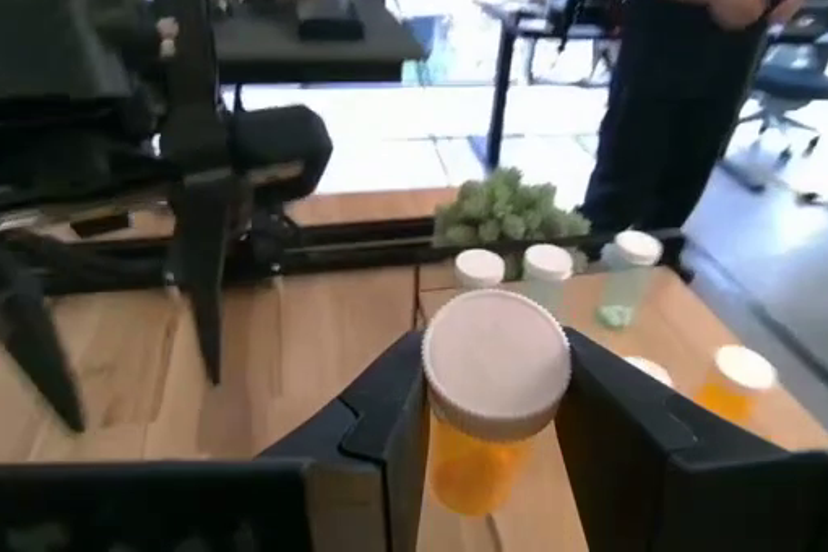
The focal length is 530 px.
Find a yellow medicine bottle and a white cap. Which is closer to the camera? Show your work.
Yellow medicine bottle: pixel (742, 379), depth ≈ 23.2 cm
White cap: pixel (495, 348), depth ≈ 9.1 cm
Depths: 9.1 < 23.2
Closer to the camera: white cap
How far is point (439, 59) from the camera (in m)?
3.551
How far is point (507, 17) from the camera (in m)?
2.201
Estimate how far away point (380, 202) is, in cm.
73.3
